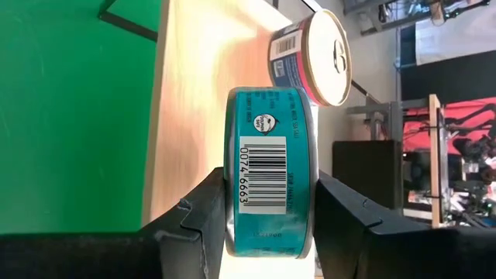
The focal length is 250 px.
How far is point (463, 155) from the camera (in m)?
2.539
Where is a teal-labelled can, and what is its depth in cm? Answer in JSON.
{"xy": [271, 167], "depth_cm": 8.9}
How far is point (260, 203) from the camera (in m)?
0.089
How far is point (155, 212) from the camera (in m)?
0.147
